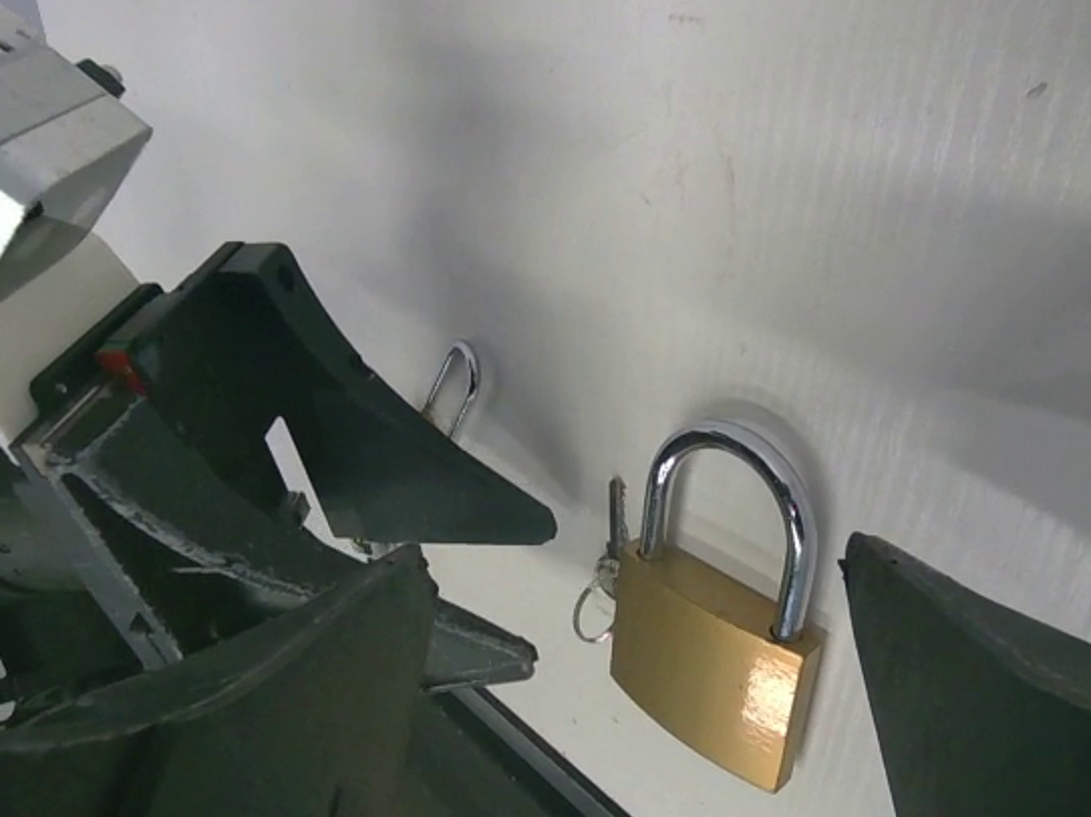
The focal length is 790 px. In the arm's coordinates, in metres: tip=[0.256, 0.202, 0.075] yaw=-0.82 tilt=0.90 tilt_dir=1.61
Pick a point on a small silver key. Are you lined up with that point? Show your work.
Small silver key: pixel (614, 518)
Going straight down, the gripper lands at: (820, 469)
Error right in the image ≈ -0.072 m
Error up in the image ≈ -0.034 m
Image right, in the arm's axes = (cos(yaw), sin(yaw)) = (cos(-0.82), sin(-0.82)) = (0.682, -0.731)
Image up, in the arm's axes = (-sin(yaw), cos(yaw)) = (0.731, 0.682)
Move = error right · image right + error up · image up = -0.072 · (0.682, -0.731) + (-0.034) · (0.731, 0.682) = (-0.074, 0.029) m
New position = tip + move = (0.256, 0.202) + (-0.074, 0.029) = (0.182, 0.231) m
Distance to move = √((-0.074)² + 0.029²) = 0.079 m
Lined up (within 0.02 m)? 0.079 ≥ 0.02, so no
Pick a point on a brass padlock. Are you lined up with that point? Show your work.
Brass padlock: pixel (715, 663)
Going straight down, the gripper lands at: (820, 469)
Error right in the image ≈ -0.020 m
Error up in the image ≈ -0.058 m
Image right, in the arm's axes = (cos(yaw), sin(yaw)) = (cos(-0.82), sin(-0.82)) = (0.682, -0.731)
Image up, in the arm's axes = (-sin(yaw), cos(yaw)) = (0.731, 0.682)
Move = error right · image right + error up · image up = -0.020 · (0.682, -0.731) + (-0.058) · (0.731, 0.682) = (-0.056, -0.025) m
New position = tip + move = (0.256, 0.202) + (-0.056, -0.025) = (0.200, 0.177) m
Distance to move = √((-0.056)² + (-0.025)²) = 0.061 m
Lined up (within 0.02 m)? 0.061 ≥ 0.02, so no
